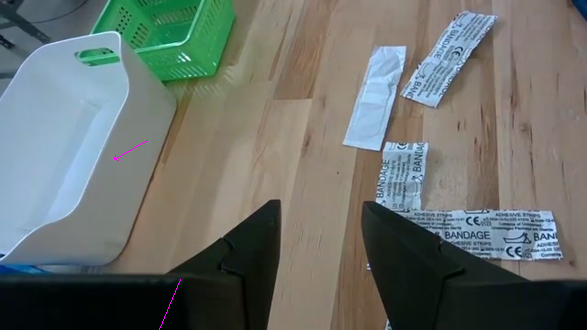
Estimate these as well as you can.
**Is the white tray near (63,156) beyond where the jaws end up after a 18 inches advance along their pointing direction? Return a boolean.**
false

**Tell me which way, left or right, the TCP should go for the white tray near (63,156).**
left

